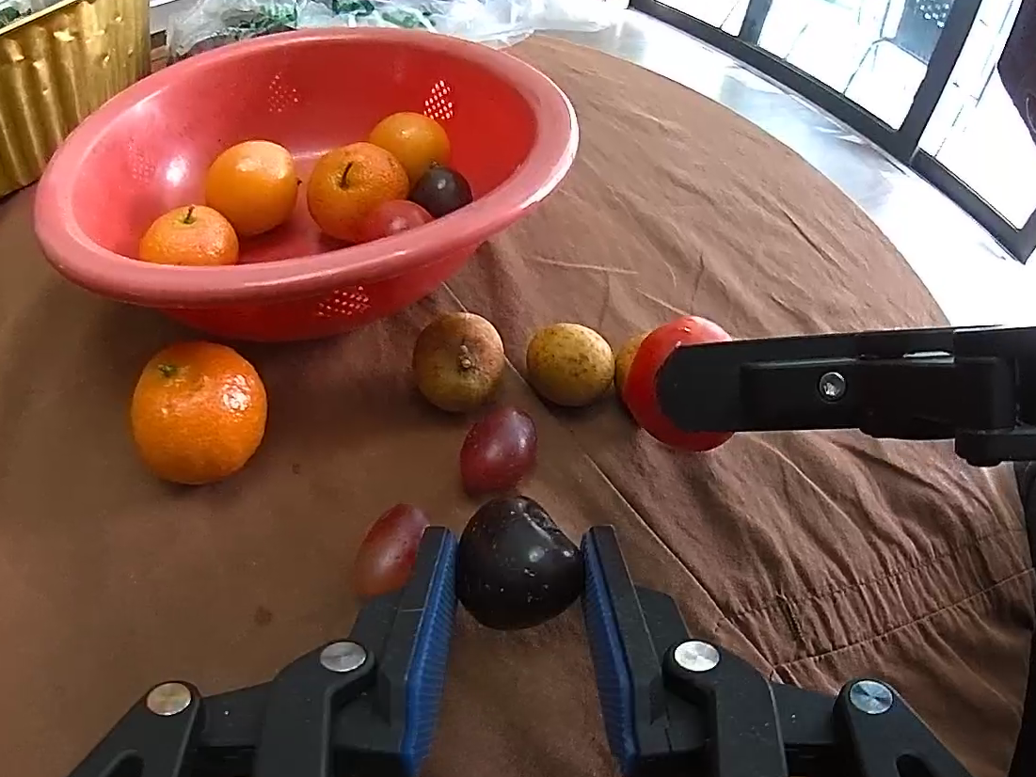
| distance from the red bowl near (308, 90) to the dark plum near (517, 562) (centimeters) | 24.1 |
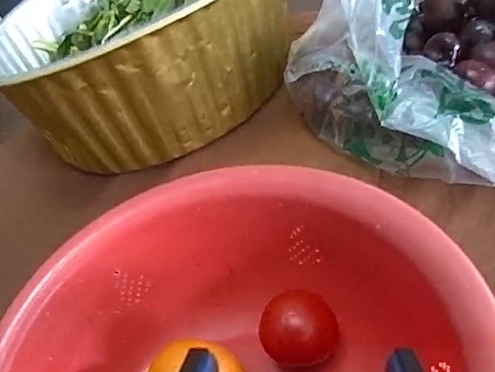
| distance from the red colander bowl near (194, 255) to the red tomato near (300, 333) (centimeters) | 6.0 |
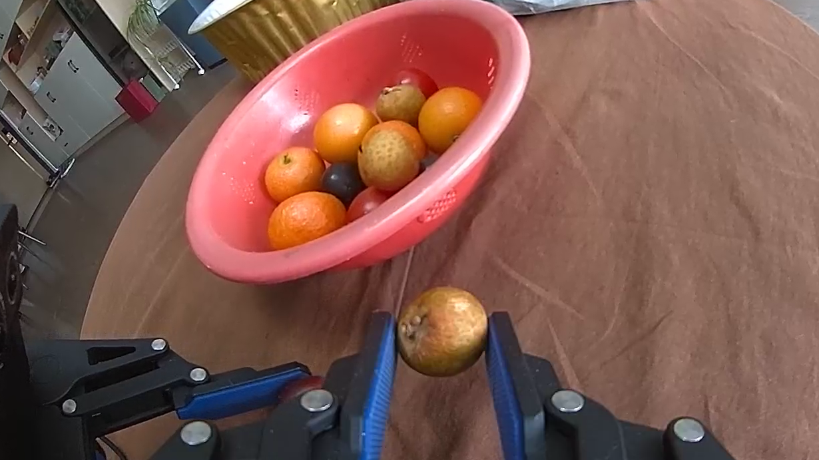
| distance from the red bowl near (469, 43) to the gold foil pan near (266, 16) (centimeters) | 20.3 |
